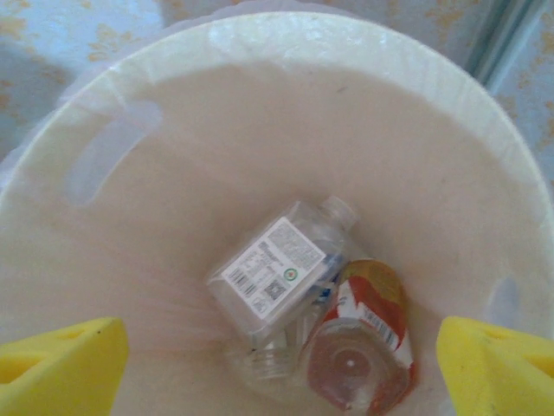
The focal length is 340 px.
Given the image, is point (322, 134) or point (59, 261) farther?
point (322, 134)

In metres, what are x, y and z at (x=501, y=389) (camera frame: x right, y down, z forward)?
(0.045, 0.038, 0.068)

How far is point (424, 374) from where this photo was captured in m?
0.215

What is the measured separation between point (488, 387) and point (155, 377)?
0.803 ft

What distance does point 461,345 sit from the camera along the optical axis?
0.269 feet

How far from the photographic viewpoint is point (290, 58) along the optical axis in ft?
0.613

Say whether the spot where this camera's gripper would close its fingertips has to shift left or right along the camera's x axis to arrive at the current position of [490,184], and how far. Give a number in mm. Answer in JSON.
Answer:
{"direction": "right", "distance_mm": 97}

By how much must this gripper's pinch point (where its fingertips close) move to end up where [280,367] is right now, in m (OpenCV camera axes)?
(0.000, 0.133, 0.257)

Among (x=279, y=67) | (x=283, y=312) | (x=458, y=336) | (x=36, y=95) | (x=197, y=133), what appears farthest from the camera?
(x=36, y=95)

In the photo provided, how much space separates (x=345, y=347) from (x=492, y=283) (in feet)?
0.331

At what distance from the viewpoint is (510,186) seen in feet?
0.480

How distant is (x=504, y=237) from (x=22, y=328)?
0.787 ft

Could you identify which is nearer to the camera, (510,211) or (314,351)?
(510,211)

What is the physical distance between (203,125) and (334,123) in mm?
83

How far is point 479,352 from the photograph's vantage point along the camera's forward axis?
75 mm

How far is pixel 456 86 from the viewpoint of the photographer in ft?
0.517

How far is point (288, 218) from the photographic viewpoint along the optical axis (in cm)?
32.4

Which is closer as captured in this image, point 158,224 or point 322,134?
point 322,134

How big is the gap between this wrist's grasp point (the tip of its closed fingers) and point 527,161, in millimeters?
124

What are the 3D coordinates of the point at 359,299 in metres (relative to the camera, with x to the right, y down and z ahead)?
(0.055, 0.065, 0.235)

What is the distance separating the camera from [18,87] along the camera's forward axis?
0.343 m

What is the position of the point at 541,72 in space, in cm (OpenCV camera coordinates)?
(29.3, -14.9, 37.6)

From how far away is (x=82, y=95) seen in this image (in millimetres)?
190

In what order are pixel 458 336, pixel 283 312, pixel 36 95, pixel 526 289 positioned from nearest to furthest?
pixel 458 336 → pixel 526 289 → pixel 283 312 → pixel 36 95

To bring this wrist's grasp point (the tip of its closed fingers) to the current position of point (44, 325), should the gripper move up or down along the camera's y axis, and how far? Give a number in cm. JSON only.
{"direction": "down", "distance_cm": 3.0}

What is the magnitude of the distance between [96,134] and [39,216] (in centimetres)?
5.3

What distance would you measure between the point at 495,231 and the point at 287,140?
0.448 ft
